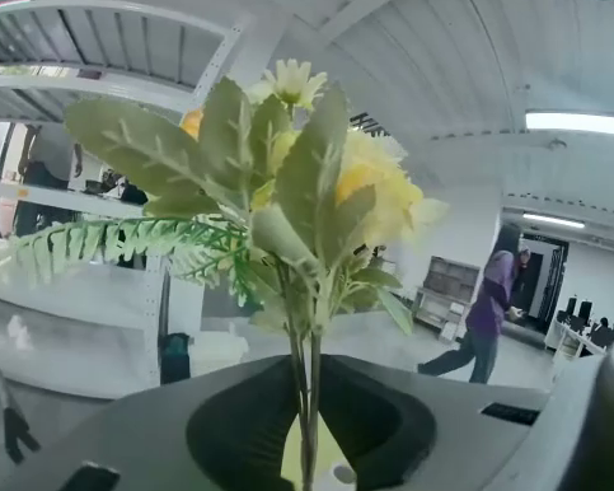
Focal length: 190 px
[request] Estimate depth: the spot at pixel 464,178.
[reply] about 2.71 metres
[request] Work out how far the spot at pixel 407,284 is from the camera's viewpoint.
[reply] about 3.38 metres
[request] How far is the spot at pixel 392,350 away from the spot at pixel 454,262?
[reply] about 1.95 metres
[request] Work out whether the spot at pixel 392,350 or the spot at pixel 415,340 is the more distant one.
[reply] the spot at pixel 415,340
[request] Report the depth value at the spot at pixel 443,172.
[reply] about 2.79 metres
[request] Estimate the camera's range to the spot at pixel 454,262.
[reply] about 2.77 metres
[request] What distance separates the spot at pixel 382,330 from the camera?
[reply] about 2.59 metres
